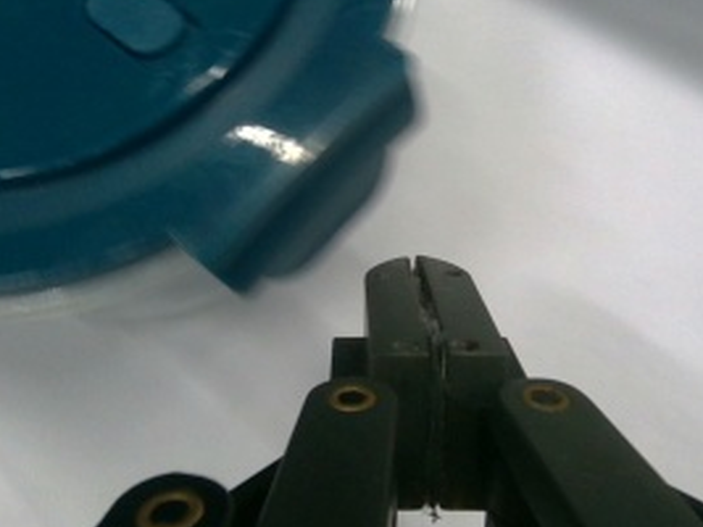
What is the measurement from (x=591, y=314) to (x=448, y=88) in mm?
82

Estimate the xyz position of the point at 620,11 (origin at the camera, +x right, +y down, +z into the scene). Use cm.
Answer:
(8.7, -8.1, 18.4)

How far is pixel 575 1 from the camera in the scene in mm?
187

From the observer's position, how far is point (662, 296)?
0.150 m

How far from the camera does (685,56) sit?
17.5 centimetres

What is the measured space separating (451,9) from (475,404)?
15.5 cm

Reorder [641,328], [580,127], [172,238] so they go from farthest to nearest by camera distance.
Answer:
[580,127] > [641,328] > [172,238]

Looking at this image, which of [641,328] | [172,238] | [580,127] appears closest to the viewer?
[172,238]

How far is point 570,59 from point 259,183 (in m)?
0.130

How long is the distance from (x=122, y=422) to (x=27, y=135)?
84 millimetres

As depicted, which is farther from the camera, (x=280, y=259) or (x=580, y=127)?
(x=580, y=127)

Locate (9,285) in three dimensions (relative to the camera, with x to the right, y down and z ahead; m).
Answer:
(-0.055, 0.004, 0.094)

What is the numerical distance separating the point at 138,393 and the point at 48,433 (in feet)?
0.086

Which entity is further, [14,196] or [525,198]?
[525,198]

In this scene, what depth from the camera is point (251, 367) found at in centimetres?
15.7

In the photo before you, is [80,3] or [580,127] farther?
[580,127]

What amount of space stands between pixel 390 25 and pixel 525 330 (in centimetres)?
8.6

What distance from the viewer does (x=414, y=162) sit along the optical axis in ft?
0.567

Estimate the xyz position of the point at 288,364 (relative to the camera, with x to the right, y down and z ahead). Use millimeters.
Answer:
(-17, 28, 156)

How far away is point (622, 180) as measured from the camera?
6.42 inches

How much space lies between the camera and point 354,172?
106 millimetres

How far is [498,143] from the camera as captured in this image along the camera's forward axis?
17.2cm

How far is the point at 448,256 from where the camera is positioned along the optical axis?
0.161 metres
